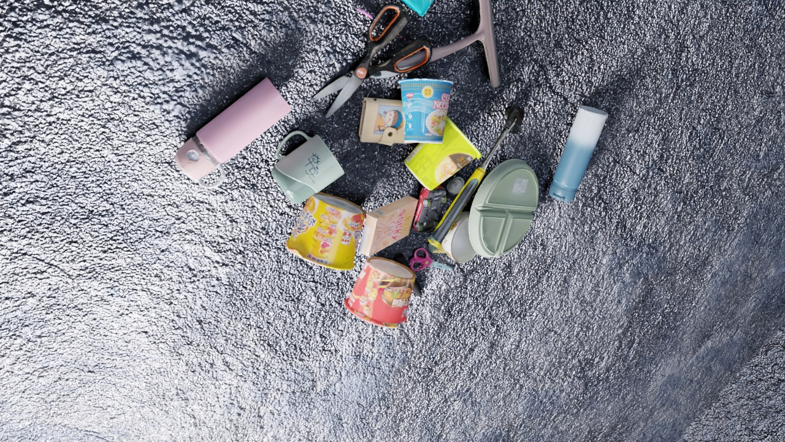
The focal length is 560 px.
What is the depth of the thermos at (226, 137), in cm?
91.1
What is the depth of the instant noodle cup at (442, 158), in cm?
109.1
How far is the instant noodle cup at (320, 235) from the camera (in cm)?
104.6
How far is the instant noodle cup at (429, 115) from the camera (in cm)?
101.0
